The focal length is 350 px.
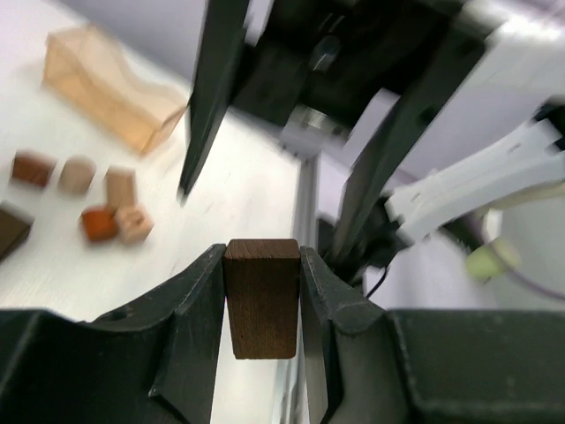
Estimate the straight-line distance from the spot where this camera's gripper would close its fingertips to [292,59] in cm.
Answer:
10.9

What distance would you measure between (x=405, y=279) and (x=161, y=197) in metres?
0.477

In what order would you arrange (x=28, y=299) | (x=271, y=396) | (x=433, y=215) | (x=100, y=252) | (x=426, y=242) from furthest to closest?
(x=426, y=242), (x=433, y=215), (x=271, y=396), (x=100, y=252), (x=28, y=299)

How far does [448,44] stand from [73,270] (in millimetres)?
342

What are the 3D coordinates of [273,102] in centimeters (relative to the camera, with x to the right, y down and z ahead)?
(-0.2, -6.6, 20.3)

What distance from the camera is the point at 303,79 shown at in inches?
7.61

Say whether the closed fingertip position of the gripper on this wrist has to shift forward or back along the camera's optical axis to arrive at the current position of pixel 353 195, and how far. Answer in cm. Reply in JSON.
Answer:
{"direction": "forward", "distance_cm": 3.9}

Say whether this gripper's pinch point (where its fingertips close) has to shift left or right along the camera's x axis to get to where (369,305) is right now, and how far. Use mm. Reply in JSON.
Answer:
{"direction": "right", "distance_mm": 28}

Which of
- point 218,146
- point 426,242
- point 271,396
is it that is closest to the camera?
point 271,396

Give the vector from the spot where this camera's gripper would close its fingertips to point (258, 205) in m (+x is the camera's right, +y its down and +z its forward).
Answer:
(-0.021, -0.032, 0.376)

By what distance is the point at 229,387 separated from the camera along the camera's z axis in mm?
352

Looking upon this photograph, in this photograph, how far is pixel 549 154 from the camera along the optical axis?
0.362 m

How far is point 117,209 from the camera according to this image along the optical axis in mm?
358

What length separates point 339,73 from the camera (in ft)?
0.618

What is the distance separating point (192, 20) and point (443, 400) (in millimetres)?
698

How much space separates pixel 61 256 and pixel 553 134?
0.513 m

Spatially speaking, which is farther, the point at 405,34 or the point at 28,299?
the point at 28,299

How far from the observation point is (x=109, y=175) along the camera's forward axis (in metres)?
0.392

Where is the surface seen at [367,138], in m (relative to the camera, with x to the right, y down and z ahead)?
(0.196, -0.164, 0.738)

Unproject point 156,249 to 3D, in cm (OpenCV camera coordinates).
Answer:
(-13.3, 3.8, 38.6)

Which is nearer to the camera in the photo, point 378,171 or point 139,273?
point 378,171

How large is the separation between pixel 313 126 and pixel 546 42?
0.210m

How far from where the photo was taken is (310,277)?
10.6 centimetres

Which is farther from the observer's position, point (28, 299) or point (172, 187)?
point (172, 187)

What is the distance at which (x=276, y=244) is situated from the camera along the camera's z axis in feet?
0.463

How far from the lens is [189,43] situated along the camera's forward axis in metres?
0.631

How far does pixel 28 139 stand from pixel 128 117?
11.6cm
